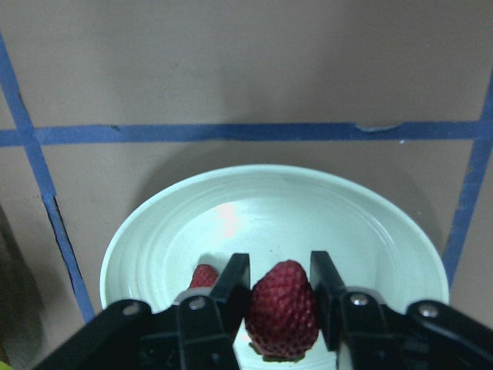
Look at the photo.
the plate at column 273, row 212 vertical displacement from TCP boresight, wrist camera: 1.6cm up
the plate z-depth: 19.4cm
